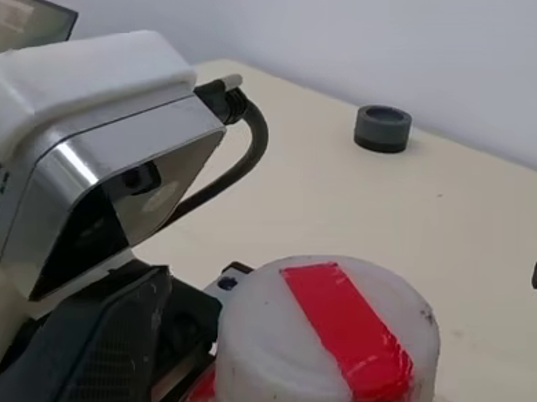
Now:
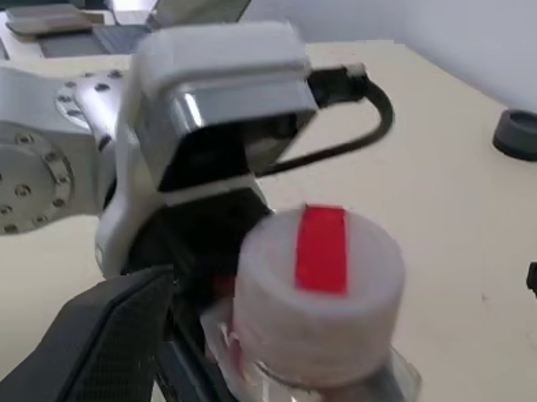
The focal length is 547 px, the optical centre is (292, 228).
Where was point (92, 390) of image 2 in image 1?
on the gripper
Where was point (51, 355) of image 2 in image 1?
on the gripper
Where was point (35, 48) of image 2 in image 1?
out of view
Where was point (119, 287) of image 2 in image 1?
on the gripper
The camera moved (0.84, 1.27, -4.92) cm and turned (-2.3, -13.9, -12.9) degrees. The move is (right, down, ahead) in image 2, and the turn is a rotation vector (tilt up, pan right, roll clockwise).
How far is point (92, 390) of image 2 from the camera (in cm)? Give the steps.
Same point in image 1: it moves with the camera, so can't triangulate
Depth by eye ≈ 6.8 cm
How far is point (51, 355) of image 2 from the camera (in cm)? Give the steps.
Same point in image 1: it moves with the camera, so can't triangulate
Depth by eye ≈ 6.9 cm
